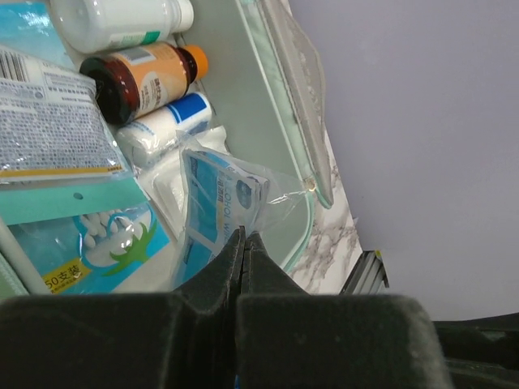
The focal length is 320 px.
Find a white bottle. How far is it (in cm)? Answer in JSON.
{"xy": [94, 26], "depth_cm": 19.6}
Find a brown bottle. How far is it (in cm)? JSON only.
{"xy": [139, 79], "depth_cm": 20.6}
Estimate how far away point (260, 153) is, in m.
0.305
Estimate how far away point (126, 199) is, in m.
0.211
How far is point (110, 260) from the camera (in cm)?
20.1
